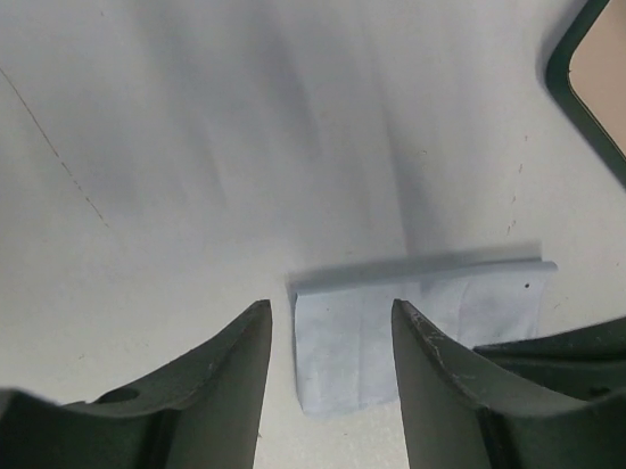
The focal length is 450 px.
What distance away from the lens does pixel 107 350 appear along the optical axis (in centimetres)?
16.7

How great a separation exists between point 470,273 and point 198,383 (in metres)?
0.164

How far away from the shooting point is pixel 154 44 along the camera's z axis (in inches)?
6.00

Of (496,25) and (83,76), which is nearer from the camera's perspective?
(83,76)

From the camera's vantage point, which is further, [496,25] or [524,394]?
[496,25]

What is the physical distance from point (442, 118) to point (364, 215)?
5.5 cm

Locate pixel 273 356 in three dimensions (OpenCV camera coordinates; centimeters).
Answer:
(-1.7, 5.3, 19.0)

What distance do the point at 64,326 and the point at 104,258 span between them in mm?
28

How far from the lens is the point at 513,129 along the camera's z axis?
0.208 m

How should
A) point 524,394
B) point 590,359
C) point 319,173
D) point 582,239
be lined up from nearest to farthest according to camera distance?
1. point 524,394
2. point 590,359
3. point 319,173
4. point 582,239

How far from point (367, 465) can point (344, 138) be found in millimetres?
161

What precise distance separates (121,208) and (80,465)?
0.414 ft

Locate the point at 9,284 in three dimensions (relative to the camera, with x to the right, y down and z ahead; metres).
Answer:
(-0.102, 0.017, 0.153)

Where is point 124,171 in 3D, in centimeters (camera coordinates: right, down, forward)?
(-6.5, -2.2, 15.7)

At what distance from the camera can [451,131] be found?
0.645ft

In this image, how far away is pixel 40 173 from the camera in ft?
0.490

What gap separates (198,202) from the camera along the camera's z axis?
0.550 ft

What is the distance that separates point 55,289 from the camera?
0.158m

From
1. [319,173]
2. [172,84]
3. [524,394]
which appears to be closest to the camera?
[524,394]

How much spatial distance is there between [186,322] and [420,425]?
107 millimetres

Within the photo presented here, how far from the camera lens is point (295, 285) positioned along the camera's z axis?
187 millimetres

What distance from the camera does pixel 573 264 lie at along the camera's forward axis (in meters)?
0.239

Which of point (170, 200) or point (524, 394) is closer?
point (524, 394)
